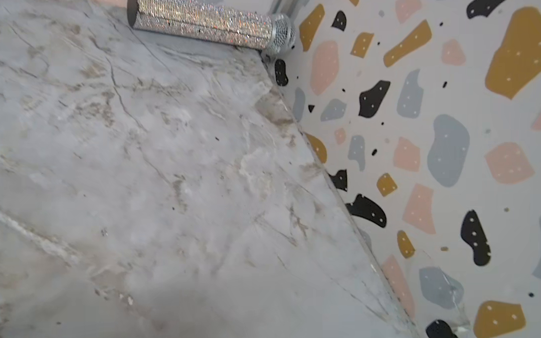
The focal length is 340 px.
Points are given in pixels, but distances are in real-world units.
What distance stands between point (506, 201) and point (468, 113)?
7.7 cm

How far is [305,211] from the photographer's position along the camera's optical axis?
30.9 centimetres

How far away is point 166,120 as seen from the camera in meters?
0.296

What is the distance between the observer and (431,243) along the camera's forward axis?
349 millimetres

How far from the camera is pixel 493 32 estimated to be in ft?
1.086

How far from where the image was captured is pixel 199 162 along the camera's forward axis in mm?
282

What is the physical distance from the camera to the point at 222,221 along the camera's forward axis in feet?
0.829

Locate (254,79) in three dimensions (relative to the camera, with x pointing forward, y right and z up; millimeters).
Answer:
(420, -24, 100)

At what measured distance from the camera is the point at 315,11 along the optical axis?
1.597 feet

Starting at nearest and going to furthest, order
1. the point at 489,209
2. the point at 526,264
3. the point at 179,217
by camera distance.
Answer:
the point at 179,217 → the point at 526,264 → the point at 489,209

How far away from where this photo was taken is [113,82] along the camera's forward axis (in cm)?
29.5

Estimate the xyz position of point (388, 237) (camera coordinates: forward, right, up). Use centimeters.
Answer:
(38.1, 12.0, -7.0)

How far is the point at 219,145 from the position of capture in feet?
1.013

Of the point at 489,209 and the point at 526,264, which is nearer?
the point at 526,264

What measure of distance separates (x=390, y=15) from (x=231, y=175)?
24.7 cm

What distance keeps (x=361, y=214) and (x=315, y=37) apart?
0.230 m

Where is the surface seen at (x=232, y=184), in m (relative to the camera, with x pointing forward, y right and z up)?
(0.284, -0.035, -0.013)

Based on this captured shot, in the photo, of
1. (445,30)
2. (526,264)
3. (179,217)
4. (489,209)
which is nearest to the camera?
(179,217)

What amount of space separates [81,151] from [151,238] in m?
0.083

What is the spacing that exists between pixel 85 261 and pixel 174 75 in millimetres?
223

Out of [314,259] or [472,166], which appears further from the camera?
[472,166]

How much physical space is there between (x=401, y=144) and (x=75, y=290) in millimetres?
332

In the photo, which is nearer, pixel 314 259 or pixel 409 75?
pixel 314 259
